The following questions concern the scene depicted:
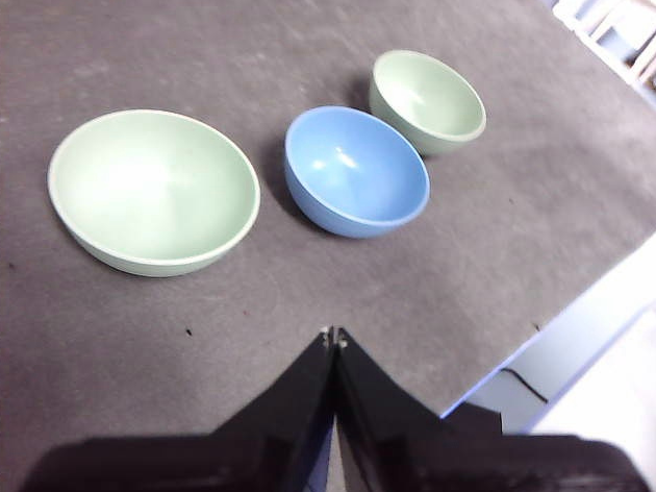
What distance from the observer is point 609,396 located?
1.452 ft

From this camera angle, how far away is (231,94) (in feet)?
1.629

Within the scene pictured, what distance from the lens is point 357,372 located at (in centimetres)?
10.2

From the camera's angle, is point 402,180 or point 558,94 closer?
point 402,180

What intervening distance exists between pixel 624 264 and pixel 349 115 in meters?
0.392

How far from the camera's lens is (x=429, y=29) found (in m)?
0.730

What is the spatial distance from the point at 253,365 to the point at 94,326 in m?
0.111

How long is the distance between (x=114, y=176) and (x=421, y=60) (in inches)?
15.07

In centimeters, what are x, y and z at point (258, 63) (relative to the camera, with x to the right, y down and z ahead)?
(-7.8, -20.7, 54.0)

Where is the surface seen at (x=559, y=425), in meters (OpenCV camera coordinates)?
(0.200, 0.155, 0.408)

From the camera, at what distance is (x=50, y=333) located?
1.017 ft

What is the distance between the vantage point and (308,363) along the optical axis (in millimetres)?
107

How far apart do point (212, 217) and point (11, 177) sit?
0.493 feet

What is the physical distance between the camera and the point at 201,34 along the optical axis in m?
0.531

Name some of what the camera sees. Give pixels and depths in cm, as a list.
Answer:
- blue bowl (355, 171): 47.9 cm
- pale green bowl (153, 191): 38.7 cm

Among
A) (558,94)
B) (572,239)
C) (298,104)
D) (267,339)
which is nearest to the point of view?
(267,339)

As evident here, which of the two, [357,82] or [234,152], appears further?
[357,82]

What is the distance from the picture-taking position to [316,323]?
15.02 inches
